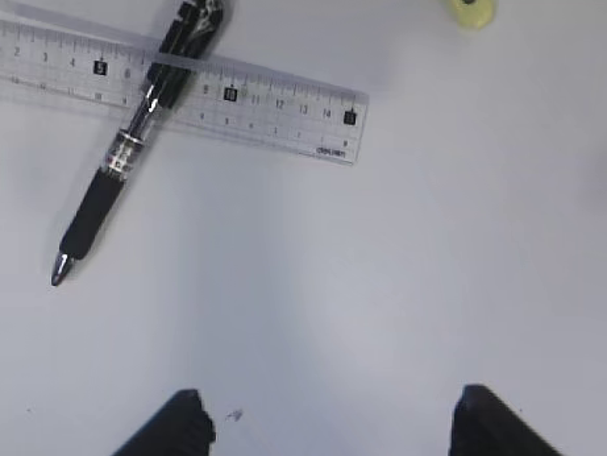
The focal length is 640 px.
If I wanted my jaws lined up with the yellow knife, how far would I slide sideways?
Right 6.4 centimetres.
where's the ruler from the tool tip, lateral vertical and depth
Left 3.2 centimetres, up 2.6 centimetres and forward 17.0 centimetres.
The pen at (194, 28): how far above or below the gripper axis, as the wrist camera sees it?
Up 5.4 centimetres.
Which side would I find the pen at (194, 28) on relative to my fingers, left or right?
Left.
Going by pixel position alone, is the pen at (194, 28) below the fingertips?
Nope.
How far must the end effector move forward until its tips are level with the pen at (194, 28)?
17.2 centimetres.
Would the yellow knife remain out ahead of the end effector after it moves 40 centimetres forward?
Nope.
